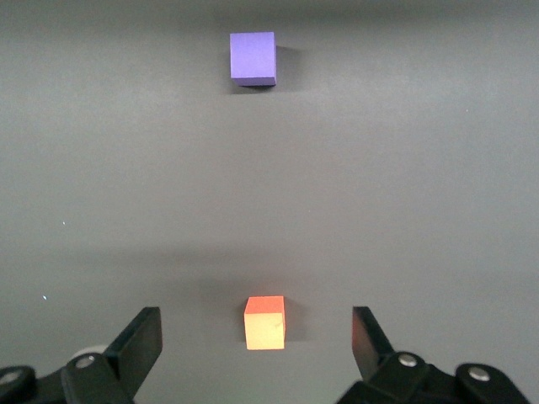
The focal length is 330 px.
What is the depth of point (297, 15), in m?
0.492
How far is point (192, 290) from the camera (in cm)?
57.6
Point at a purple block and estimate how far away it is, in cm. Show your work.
Position in the image: (253, 50)
Opposite edges: (252, 33), (254, 85)
Span in pixels = √((254 - 252)² + (85 - 33)²) = 52 px
Real span ≈ 7.0 cm
Distance = focal length × real span / span in pixels = 330 × 7.0 / 52 = 44.4 cm
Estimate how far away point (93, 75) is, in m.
0.525
